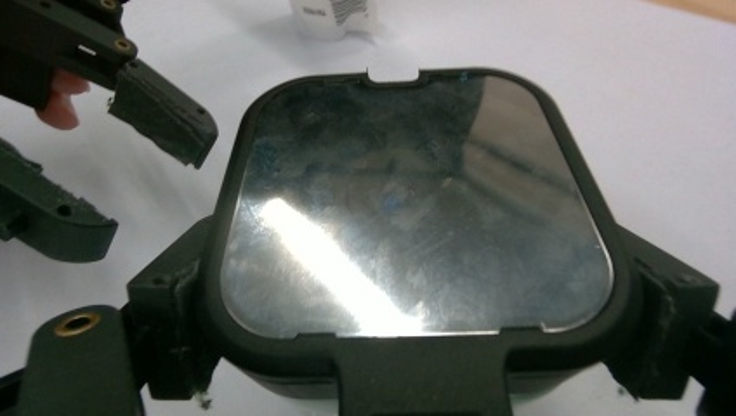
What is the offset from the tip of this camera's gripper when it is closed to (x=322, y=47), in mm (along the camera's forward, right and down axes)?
(160, -42, -123)

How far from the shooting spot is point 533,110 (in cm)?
9.1

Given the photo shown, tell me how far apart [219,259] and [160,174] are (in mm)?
168

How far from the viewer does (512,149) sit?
8.4cm

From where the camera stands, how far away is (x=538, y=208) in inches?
2.96

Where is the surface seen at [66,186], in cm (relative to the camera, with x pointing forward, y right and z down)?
(21.4, -17.2, -1.2)

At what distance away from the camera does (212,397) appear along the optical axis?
5.41 inches

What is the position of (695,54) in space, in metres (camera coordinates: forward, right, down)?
(0.224, 0.196, -0.092)

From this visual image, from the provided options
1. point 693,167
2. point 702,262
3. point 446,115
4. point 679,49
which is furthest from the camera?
point 679,49

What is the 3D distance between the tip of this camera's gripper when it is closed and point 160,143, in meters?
0.10

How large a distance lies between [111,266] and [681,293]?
0.21 meters

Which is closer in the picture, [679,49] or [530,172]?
[530,172]

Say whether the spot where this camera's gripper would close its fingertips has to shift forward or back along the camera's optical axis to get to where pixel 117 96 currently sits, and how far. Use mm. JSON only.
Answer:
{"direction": "forward", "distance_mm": 27}

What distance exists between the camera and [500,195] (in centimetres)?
7.8

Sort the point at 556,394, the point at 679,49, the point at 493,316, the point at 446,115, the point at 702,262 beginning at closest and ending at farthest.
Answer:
the point at 493,316
the point at 446,115
the point at 556,394
the point at 702,262
the point at 679,49

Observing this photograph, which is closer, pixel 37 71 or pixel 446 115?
pixel 446 115

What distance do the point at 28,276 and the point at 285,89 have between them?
174mm

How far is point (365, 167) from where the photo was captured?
3.26 inches

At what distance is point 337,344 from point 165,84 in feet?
0.42

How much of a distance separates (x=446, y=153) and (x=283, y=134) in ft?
0.12

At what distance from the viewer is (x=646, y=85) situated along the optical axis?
0.698ft

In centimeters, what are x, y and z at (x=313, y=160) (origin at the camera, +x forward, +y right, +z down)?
(8.4, -1.2, -1.1)

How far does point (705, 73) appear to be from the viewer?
0.21 m

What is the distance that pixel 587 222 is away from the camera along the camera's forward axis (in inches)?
2.87

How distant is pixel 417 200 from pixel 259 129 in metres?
0.04

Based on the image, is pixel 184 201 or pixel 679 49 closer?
pixel 184 201

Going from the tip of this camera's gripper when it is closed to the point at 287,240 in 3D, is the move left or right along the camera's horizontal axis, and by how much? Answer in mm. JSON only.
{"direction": "left", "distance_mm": 24}
